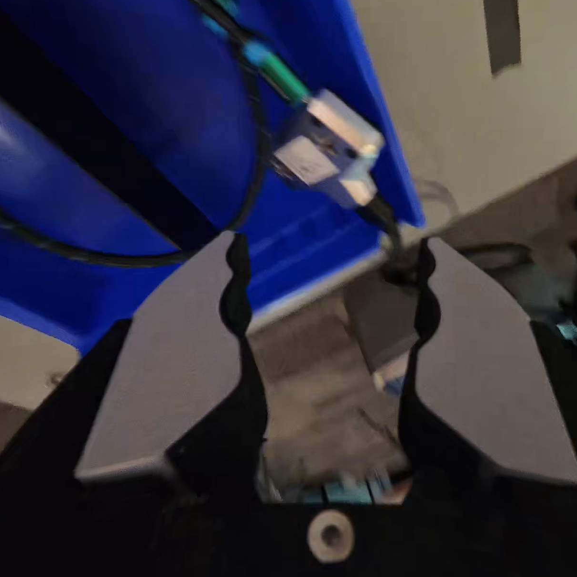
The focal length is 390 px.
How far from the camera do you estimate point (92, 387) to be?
0.257 feet

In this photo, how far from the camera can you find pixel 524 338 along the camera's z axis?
0.08 meters

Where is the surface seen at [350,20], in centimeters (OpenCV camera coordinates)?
(2.5, -10.6, 14.5)

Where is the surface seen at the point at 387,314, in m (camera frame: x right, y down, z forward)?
(0.375, 0.092, 1.402)

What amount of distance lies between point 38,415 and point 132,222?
0.874 feet

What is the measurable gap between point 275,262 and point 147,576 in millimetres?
240

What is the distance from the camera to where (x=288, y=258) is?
27.8 cm

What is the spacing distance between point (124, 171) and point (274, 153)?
0.09 m

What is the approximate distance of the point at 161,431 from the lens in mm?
70

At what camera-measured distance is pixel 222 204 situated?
32.1 centimetres

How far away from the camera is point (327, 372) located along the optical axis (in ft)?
6.59

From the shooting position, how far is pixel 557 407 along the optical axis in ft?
0.22

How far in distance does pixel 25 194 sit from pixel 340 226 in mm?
217

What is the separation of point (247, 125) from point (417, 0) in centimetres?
13.8

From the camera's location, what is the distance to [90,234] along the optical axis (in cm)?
32.0

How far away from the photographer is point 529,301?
1.90 m

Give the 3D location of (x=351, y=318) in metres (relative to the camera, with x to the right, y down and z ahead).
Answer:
(0.258, 0.114, 1.523)
